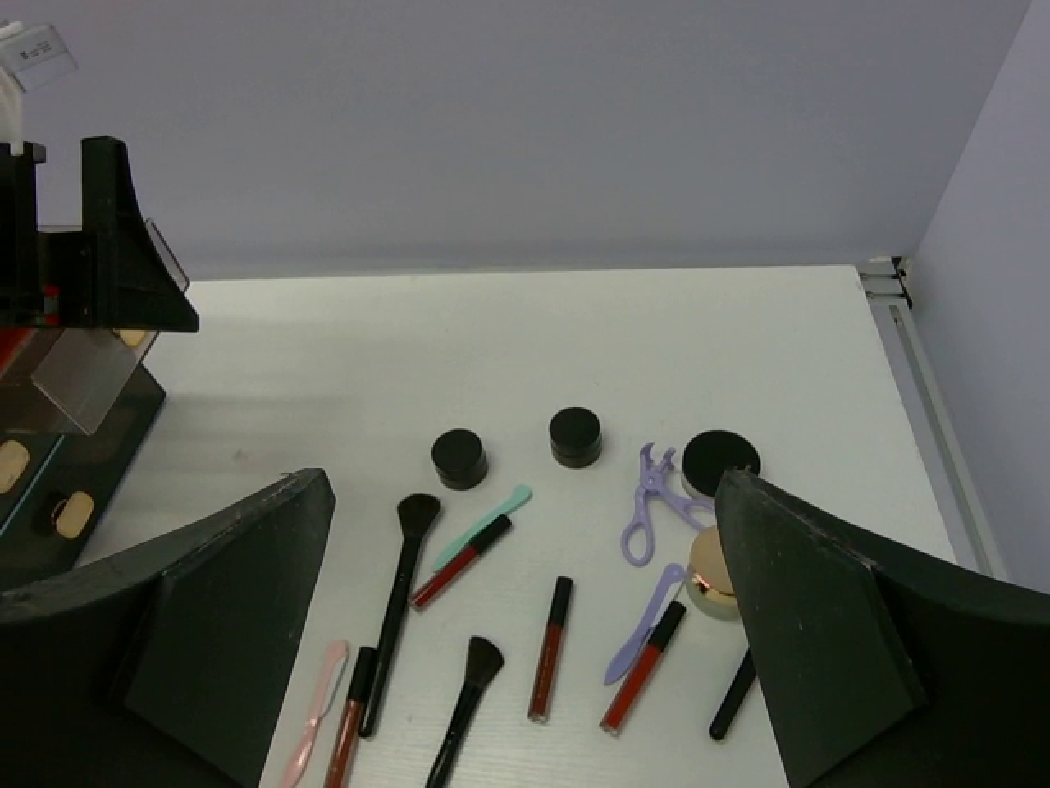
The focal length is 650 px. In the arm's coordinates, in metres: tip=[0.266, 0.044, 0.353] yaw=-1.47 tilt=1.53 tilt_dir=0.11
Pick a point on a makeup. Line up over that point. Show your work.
Makeup: pixel (552, 649)
Where the gripper would land: (584, 760)
Gap right in the image ≈ -0.020 m
Gap up in the image ≈ 0.070 m
Image right, in the arm's axes = (cos(yaw), sin(yaw)) = (cos(-1.47), sin(-1.47)) = (0.101, -0.995)
Image up, in the arm's axes = (-sin(yaw), cos(yaw)) = (0.995, 0.101)
Move = gap right × image right + gap up × image up = -0.020 × (0.101, -0.995) + 0.070 × (0.995, 0.101) = (0.068, 0.027) m
New position = tip + move = (0.266, 0.044) + (0.068, 0.027) = (0.334, 0.071) m
Length of the move = √(0.068² + 0.027²) = 0.073 m
Already lined up (within 0.02 m)? 0.073 ≥ 0.02, so no
